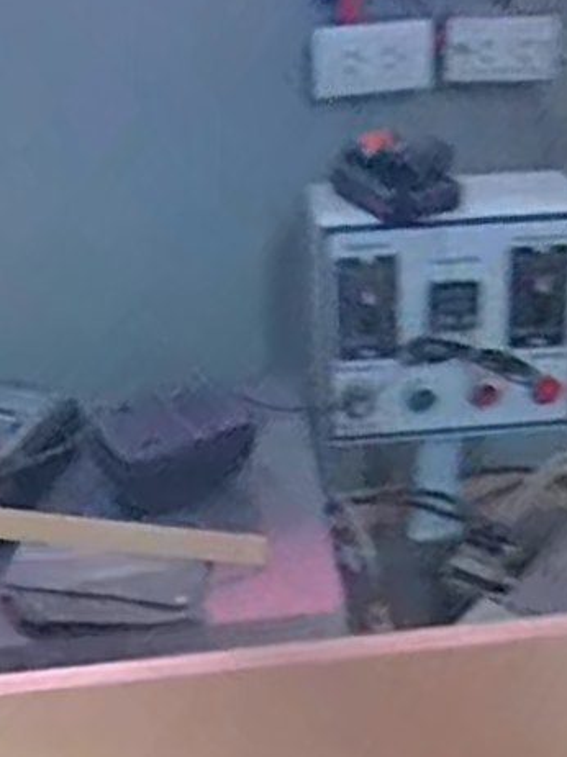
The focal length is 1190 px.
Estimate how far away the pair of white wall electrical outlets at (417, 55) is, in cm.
118.9
